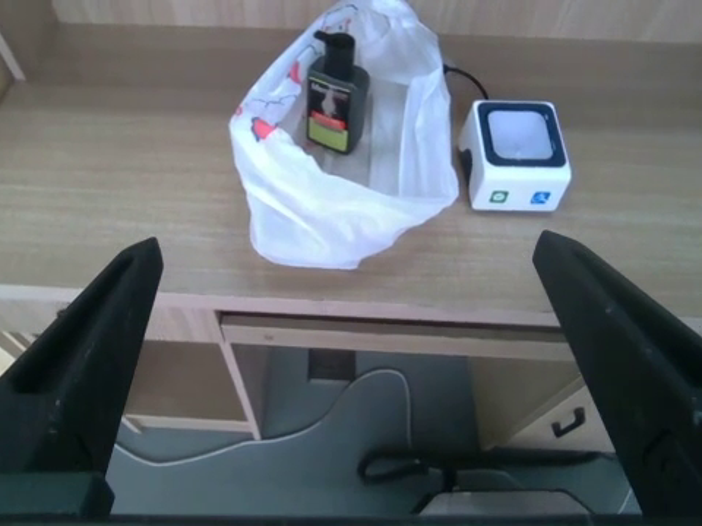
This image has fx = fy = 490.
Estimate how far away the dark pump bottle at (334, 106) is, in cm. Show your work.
Physical span ≈ 13.0 cm
Edge pixels: (329, 148), (344, 33)
Span in pixels = √((344 - 329)² + (148 - 33)²) = 116 px
Depth = focal length × physical span / span in pixels = 490 × 13.0 / 116 = 54.9 cm
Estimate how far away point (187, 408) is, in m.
1.030
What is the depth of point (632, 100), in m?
0.661
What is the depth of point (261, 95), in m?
0.481
